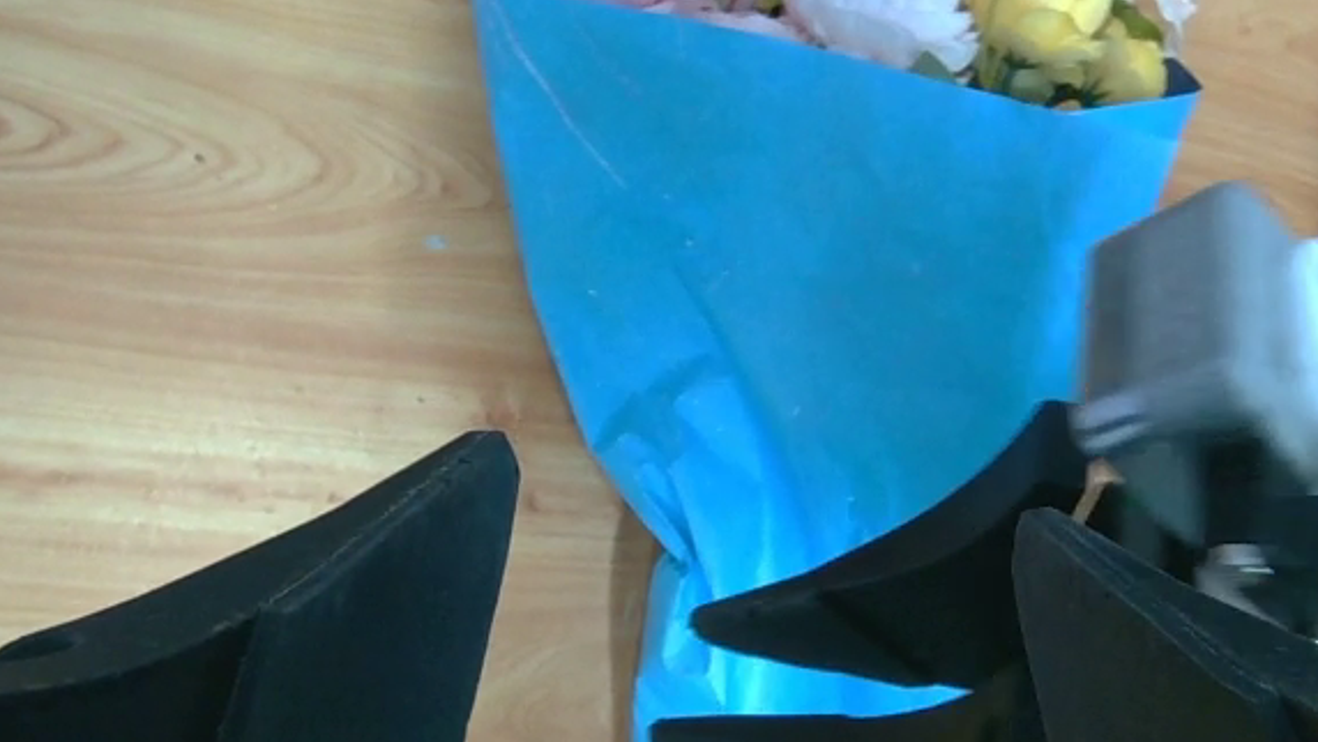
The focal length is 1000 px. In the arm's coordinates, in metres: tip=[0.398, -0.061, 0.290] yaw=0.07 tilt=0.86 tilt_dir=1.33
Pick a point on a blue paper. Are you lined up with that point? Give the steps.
Blue paper: at (812, 222)
Where the gripper would land if lowered vertically: (535, 392)
Gap right in the picture ≈ 0.085 m
Gap up in the picture ≈ 0.065 m
Picture right, in the arm's axes = (cos(yaw), sin(yaw)) = (cos(0.07), sin(0.07)) = (0.998, 0.070)
Picture up, in the arm's axes = (-sin(yaw), cos(yaw)) = (-0.070, 0.998)
Move = gap right × picture right + gap up × picture up = 0.085 × (0.998, 0.070) + 0.065 × (-0.070, 0.998) = (0.080, 0.071) m
Goal = tip + move = (0.398, -0.061) + (0.080, 0.071) = (0.478, 0.010) m
Distance to move = √(0.080² + 0.071²) = 0.107 m
Lined up (within 0.02 m)? 0.107 ≥ 0.02, so no
